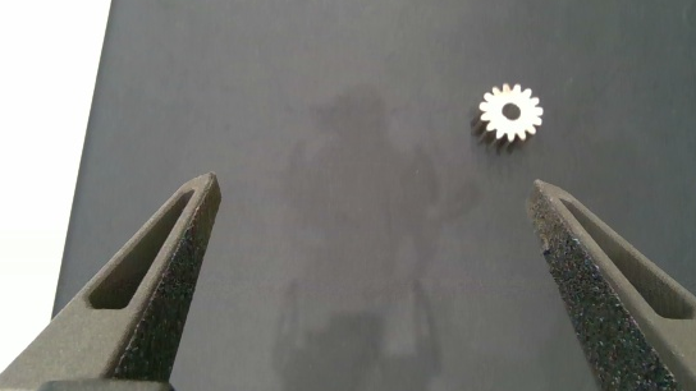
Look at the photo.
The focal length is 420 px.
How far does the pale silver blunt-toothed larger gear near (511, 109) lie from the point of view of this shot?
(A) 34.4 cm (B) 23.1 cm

(A)

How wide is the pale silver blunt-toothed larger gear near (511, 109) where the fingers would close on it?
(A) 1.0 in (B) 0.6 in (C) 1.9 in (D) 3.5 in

(C)

